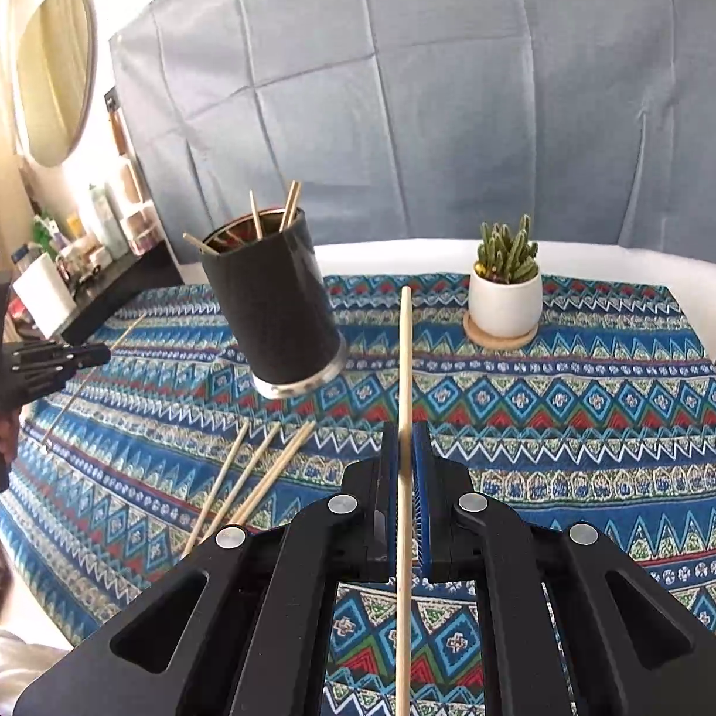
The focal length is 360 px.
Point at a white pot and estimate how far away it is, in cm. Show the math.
Location: (501, 310)
Endpoints: (468, 304), (542, 306)
Apparent size = sqrt((542 - 468)**2 + (306 - 304)**2) = 74 px
Actual size ~ 7.6 cm
Distance from the camera = focal length * actual size / apparent size = 360 * 7.6 / 74 = 37.0 cm
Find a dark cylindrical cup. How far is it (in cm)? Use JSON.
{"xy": [266, 283], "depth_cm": 28.7}
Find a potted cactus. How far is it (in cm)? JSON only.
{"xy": [504, 280], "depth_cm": 34.2}
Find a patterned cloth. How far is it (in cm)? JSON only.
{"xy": [611, 423], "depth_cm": 27.3}
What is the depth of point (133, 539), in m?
0.235
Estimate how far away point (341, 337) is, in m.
0.410
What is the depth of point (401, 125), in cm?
45.0
